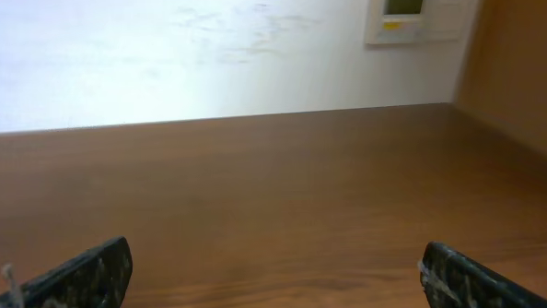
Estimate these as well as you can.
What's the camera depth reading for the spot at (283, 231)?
It's roughly 34.4 centimeters from the lens.

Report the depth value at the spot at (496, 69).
58.0 centimeters, roughly.

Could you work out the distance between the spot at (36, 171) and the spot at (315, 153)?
43.2 centimeters or so.

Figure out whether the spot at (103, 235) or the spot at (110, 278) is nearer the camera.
That's the spot at (110, 278).

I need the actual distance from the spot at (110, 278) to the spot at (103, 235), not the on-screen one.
approx 30.0 centimeters

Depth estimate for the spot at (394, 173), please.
Depth: 44.1 centimeters.

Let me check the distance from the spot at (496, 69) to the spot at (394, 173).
Roughly 35.9 centimeters.

